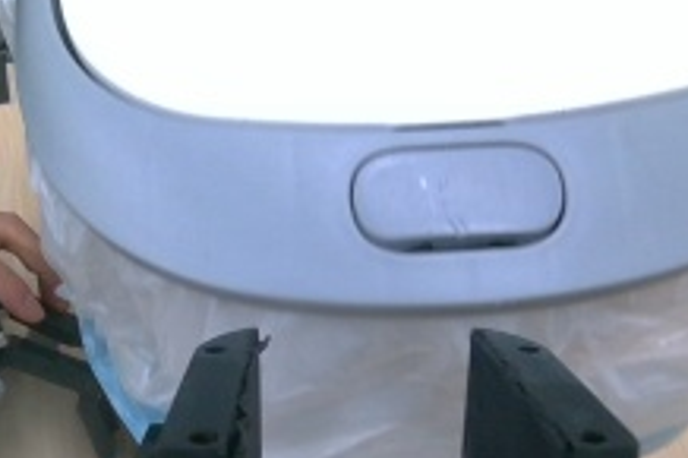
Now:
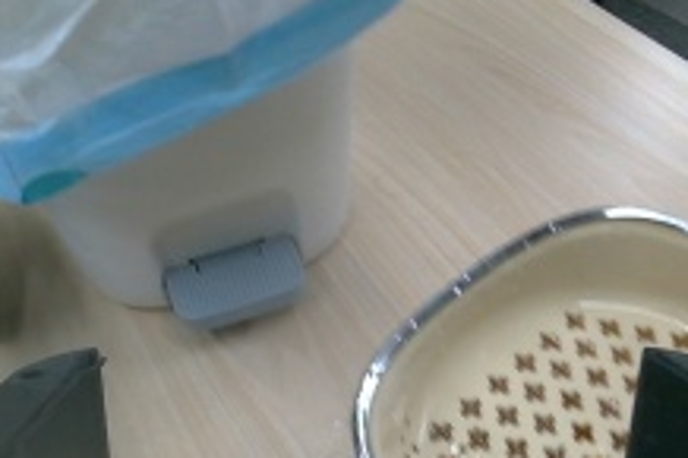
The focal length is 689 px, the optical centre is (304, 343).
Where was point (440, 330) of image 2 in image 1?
out of view
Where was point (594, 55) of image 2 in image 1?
out of view
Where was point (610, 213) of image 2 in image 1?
out of view
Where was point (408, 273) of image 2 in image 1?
out of view
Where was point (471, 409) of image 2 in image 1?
out of view
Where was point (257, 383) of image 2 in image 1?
out of view
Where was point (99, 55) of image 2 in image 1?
out of view
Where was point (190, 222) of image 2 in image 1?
hidden
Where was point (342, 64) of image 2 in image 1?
hidden
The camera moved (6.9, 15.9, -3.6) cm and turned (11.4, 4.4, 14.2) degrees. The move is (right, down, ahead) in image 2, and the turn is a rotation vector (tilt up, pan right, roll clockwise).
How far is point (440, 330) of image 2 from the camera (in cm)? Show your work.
Match in image 1: out of view, so can't triangulate
Estimated depth ≈ 20.7 cm
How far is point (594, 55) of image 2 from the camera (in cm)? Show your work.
Match in image 1: out of view, so can't triangulate
Estimated depth ≈ 48.1 cm
